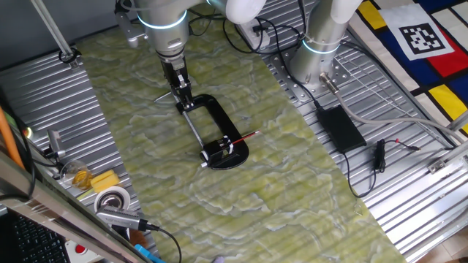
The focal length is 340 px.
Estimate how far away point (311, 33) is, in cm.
103.4
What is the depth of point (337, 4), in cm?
88.8
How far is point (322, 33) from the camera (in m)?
1.010
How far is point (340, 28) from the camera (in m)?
0.993
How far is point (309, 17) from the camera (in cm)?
102.3
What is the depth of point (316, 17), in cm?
98.4
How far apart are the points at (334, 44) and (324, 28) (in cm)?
8.4
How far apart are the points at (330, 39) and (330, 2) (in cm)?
14.6
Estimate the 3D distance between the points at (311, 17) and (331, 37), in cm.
8.7
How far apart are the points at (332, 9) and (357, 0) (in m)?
0.071
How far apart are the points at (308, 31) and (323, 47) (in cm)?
7.1
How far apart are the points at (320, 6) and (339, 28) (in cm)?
8.8
